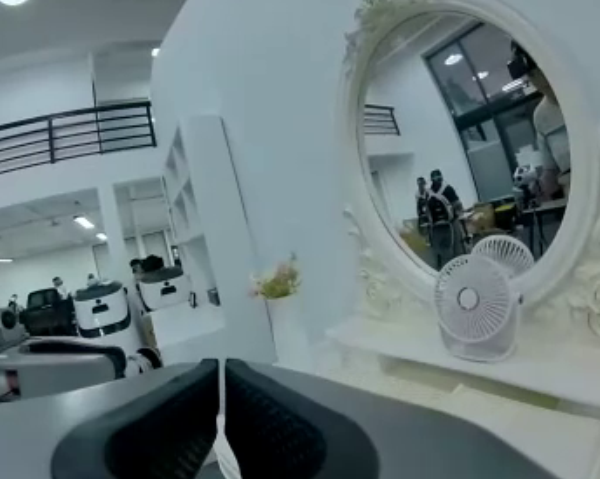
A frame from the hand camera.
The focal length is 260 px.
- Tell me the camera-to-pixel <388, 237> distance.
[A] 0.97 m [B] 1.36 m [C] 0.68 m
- [C]
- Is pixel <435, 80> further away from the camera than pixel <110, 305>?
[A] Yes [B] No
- [B]
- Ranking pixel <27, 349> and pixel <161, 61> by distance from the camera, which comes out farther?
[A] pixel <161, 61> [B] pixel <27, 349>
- [A]
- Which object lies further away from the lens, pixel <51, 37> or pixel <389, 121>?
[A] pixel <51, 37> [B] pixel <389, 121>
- [A]
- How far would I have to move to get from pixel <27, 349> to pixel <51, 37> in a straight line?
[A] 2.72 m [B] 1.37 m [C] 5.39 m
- [C]
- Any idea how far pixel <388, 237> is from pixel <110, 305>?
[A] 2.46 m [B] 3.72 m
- [A]
